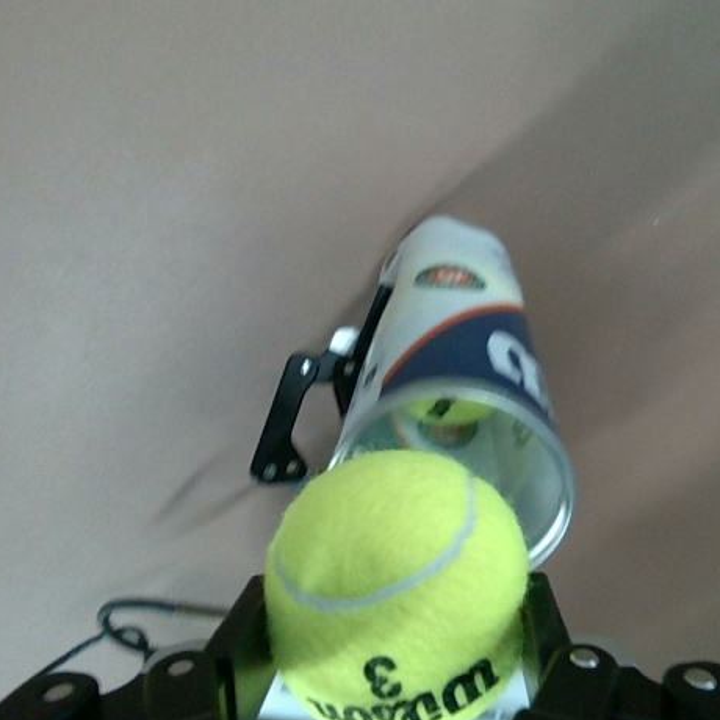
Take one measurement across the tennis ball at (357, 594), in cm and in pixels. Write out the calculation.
Physical size ~ 5.5 cm
Endpoints: (266, 587), (520, 608)
Size in the image = sqrt((520 - 266)**2 + (608 - 587)**2) = 255 px
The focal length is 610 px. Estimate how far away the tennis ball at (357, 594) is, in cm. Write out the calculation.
Depth = focal length * physical size / size in the image = 610 * 5.5 / 255 = 13.2 cm
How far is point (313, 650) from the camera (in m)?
0.118
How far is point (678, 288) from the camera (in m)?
0.375
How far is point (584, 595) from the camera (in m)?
0.515
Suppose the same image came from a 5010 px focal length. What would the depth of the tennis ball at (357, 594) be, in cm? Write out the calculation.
Depth = focal length * physical size / size in the image = 5010 * 5.5 / 255 = 108.1 cm
